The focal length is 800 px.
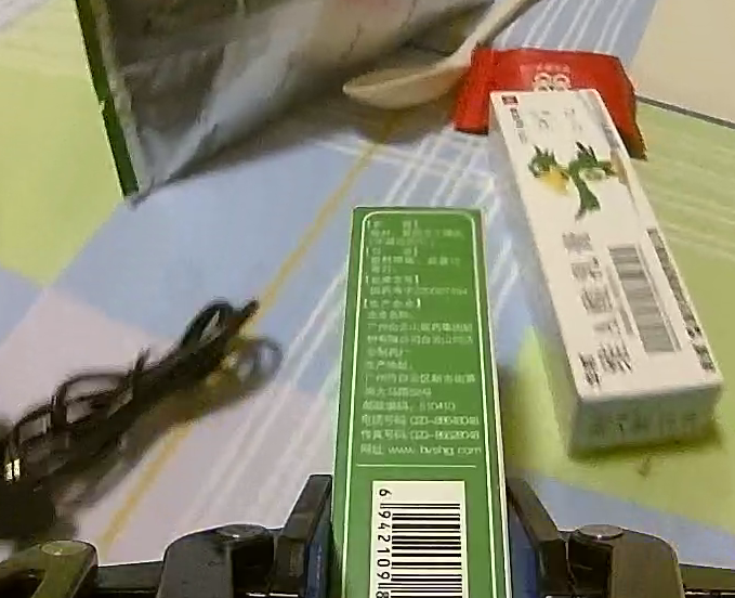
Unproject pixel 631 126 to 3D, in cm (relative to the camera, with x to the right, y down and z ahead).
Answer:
(9.3, -6.1, 26.9)

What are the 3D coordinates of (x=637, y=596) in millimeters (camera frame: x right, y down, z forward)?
(28, 31, 77)

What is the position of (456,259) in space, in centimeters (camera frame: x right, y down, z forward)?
(1.7, -0.7, 15.1)

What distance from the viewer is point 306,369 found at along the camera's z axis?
8.72 inches

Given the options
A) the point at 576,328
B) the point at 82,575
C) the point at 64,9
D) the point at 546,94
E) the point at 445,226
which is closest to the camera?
the point at 82,575

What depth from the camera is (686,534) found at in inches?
7.19

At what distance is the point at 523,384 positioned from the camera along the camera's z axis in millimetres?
215

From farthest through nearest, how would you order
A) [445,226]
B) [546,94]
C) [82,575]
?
[546,94], [445,226], [82,575]

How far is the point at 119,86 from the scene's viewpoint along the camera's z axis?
244 millimetres

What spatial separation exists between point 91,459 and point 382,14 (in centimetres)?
18.6

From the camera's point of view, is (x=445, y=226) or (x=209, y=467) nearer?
(x=445, y=226)

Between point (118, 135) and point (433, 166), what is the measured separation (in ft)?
0.350

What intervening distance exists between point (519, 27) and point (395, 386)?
24.0cm

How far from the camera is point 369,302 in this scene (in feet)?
0.477

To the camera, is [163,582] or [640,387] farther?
[640,387]

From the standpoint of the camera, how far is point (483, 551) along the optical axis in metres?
0.110

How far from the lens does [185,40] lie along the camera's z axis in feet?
0.807

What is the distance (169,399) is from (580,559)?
0.149 meters

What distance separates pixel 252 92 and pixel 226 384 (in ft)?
0.344

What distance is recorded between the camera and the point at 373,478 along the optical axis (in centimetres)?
12.0

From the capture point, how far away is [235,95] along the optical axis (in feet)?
0.866

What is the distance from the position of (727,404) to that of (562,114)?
10.7cm

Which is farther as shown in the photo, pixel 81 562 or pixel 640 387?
pixel 640 387
